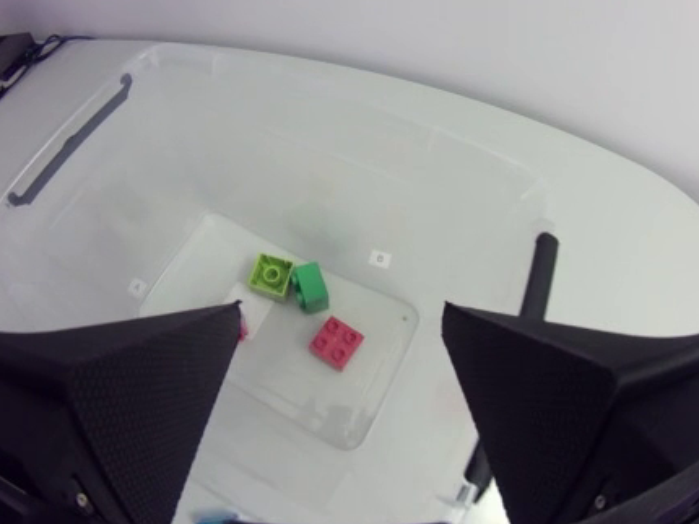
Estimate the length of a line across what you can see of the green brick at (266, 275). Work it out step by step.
True span ≈ 3.3 cm
Opposite edges: (250, 272), (288, 281)
Span in the image = sqrt((288 - 250)^2 + (281 - 272)^2) = 39 px
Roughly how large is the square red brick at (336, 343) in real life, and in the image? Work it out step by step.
True span ≈ 3.0 cm
Opposite edges: (319, 332), (352, 353)
Span in the image = sqrt((352 - 319)^2 + (353 - 332)^2) = 39 px
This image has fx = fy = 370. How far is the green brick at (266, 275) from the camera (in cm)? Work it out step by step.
Depth = focal length * true span / span in the image = 370 * 3.3 / 39 = 31.3 cm
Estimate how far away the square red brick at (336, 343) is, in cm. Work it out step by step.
Depth = focal length * true span / span in the image = 370 * 3.0 / 39 = 28.5 cm
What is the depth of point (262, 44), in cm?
51.1
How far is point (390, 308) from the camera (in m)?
0.31
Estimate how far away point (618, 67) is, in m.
0.34
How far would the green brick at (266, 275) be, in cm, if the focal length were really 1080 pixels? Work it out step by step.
Depth = focal length * true span / span in the image = 1080 * 3.3 / 39 = 91.4 cm
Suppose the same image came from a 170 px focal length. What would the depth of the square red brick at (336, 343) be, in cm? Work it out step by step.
Depth = focal length * true span / span in the image = 170 * 3.0 / 39 = 13.1 cm
